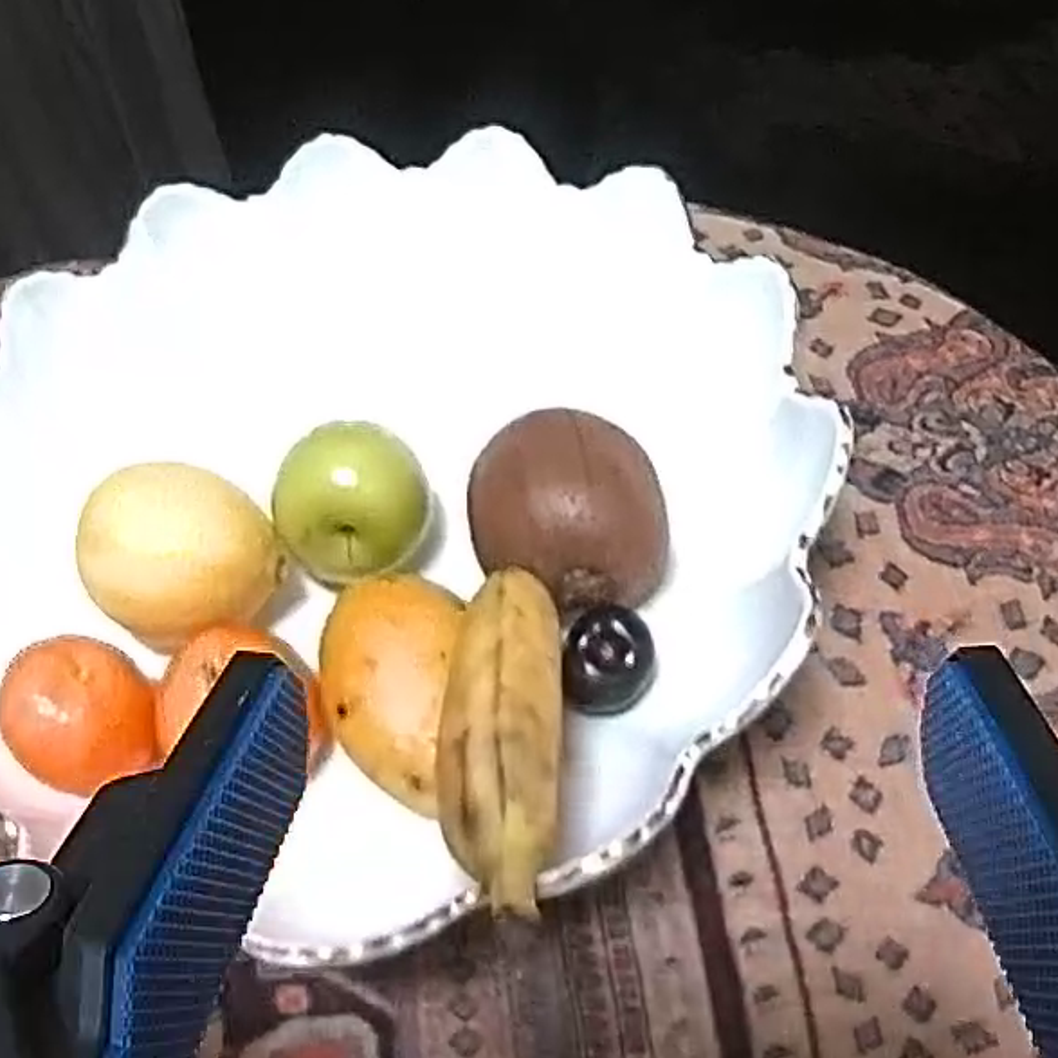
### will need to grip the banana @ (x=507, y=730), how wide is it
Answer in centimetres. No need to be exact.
It's about 3 centimetres across.

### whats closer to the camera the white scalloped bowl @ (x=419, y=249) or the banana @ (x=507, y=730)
That's the banana.

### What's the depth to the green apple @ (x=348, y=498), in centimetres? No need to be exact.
The green apple @ (x=348, y=498) sits about 31 centimetres away.

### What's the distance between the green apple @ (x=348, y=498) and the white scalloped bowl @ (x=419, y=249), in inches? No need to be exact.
I'd say 5 inches.

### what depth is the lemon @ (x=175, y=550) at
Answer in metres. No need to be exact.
Approximately 0.29 metres.

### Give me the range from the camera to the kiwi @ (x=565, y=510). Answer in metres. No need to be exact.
That's 0.30 metres.

